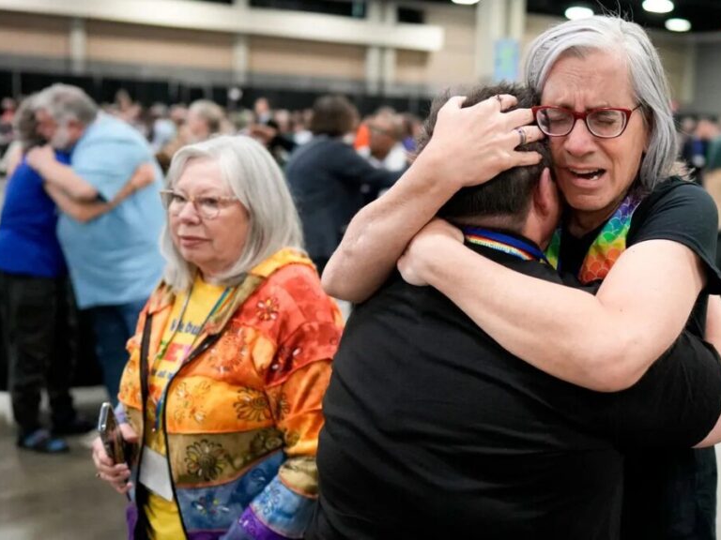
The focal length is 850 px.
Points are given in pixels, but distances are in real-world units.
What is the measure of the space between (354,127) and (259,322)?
381 cm

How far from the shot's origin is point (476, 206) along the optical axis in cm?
103

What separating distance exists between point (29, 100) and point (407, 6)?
69.4ft

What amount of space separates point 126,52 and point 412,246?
22907 mm

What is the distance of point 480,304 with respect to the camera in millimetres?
967

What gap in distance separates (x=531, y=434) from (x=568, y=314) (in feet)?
0.47

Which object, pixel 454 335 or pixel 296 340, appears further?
pixel 296 340

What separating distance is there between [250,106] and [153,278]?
1877cm

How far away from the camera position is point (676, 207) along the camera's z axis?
3.66 feet

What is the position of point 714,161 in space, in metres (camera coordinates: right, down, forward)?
(3.73, -1.14, 8.77)

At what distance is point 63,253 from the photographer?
3.97 m

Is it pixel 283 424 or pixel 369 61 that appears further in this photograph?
pixel 369 61

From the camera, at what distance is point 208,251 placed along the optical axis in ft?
5.86

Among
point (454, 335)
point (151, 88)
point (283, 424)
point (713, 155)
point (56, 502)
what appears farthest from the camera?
point (151, 88)

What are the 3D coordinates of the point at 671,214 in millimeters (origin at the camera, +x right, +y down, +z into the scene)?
(412, -74, 1104)

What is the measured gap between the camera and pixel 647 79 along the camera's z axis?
1170 mm

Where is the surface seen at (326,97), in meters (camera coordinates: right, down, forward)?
(-0.21, -1.05, 5.21)

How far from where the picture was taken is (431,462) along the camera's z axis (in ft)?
3.28

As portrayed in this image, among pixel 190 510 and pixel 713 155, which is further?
pixel 713 155

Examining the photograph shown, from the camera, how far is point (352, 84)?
79.9 feet

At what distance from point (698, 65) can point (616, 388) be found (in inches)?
1213

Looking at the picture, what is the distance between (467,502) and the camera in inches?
38.8

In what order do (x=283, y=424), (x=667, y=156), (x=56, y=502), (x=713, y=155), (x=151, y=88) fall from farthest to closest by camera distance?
(x=151, y=88) > (x=713, y=155) > (x=56, y=502) > (x=283, y=424) > (x=667, y=156)
